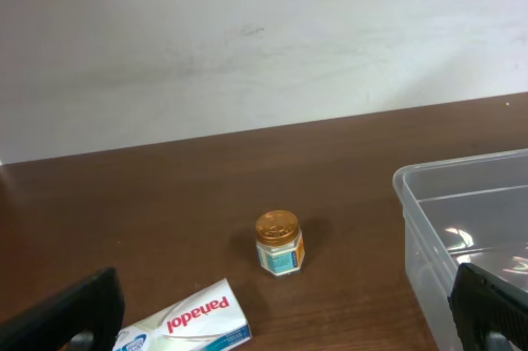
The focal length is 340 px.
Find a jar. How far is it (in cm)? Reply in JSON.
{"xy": [281, 251], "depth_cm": 30.8}
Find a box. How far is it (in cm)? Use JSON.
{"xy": [516, 212], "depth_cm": 29.7}
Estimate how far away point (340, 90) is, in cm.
61.9
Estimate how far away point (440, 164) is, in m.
0.27
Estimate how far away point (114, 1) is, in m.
0.54
